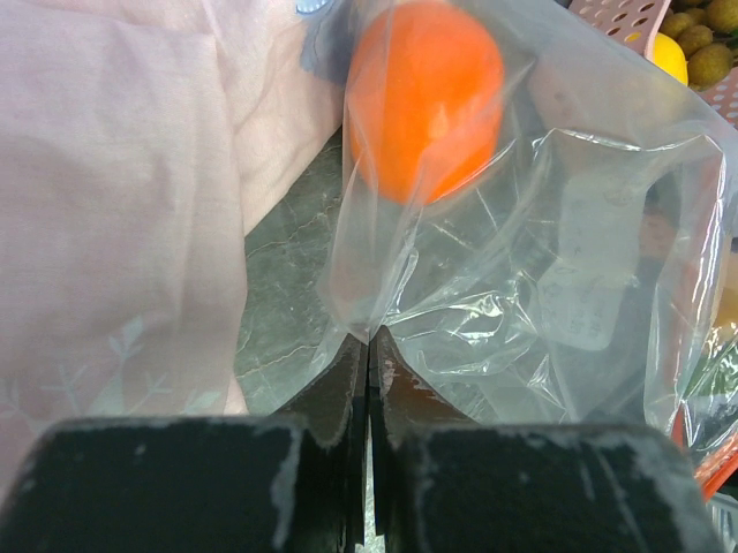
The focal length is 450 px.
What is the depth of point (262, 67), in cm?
16.3
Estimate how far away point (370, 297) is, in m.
0.199
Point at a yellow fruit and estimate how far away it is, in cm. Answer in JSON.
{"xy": [670, 60], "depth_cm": 29.1}
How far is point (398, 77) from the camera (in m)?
0.170
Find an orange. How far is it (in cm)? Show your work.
Pixel: (427, 75)
Endpoints: (346, 97), (501, 107)
Span in pixels = √((501 - 346)² + (107 - 97)²) = 155 px
Real span ≈ 6.3 cm
Distance from the camera = focal length × real span / span in pixels = 450 × 6.3 / 155 = 18.3 cm
